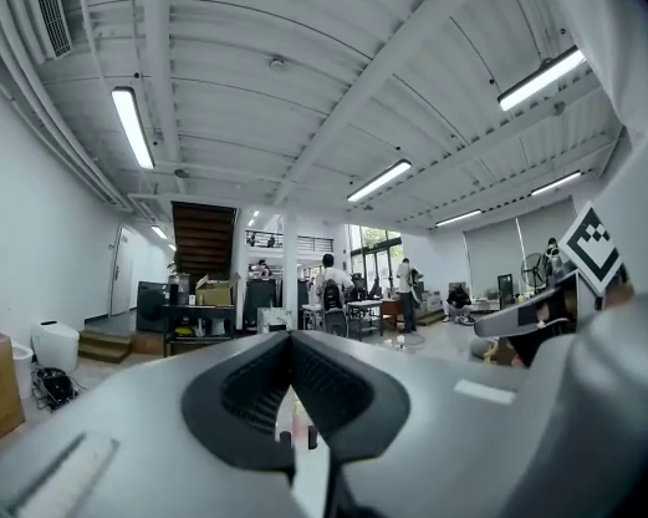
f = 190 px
Of the two, the spot at pixel (274, 147) and the spot at pixel (276, 121), which is closest to the camera? the spot at pixel (276, 121)
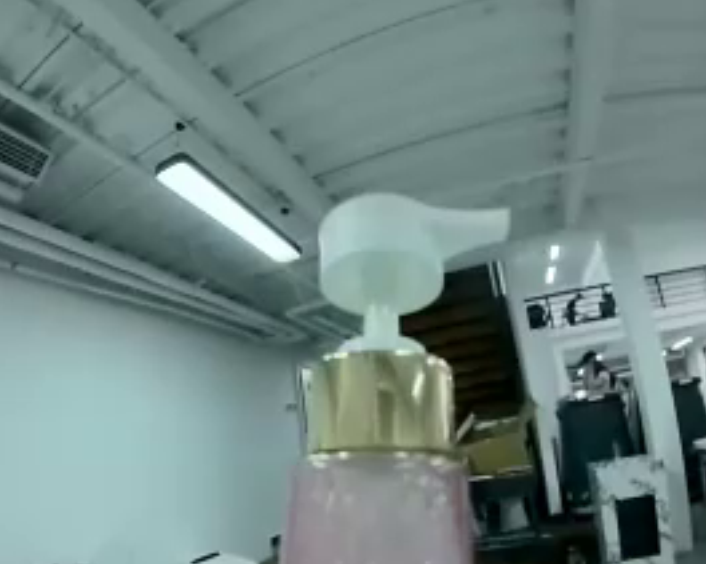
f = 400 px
Of the two, the spot at pixel (608, 407) and the spot at pixel (282, 354), which is closest to the camera? the spot at pixel (608, 407)
